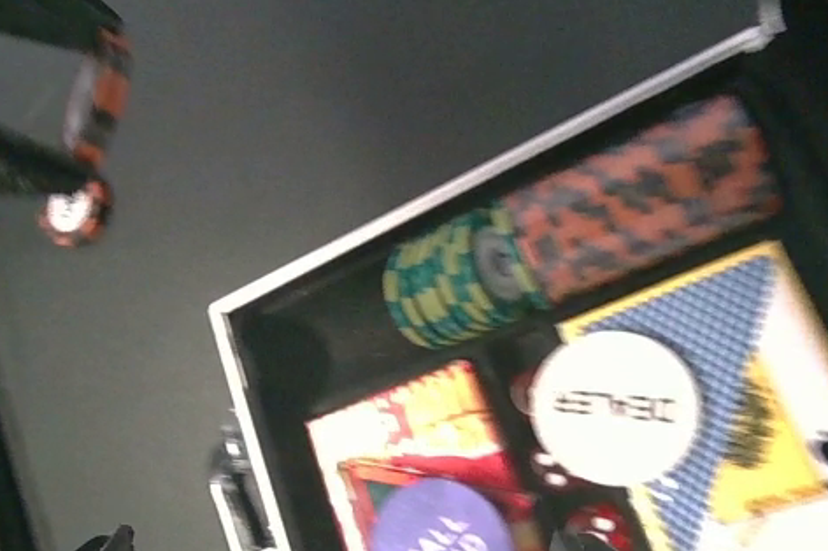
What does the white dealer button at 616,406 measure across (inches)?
About 1.9 inches, judging by the image.

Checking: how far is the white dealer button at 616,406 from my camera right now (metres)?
Close to 0.207 metres.

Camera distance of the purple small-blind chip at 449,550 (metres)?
Close to 0.215 metres.

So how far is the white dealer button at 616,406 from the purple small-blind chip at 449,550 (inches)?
~2.7 inches

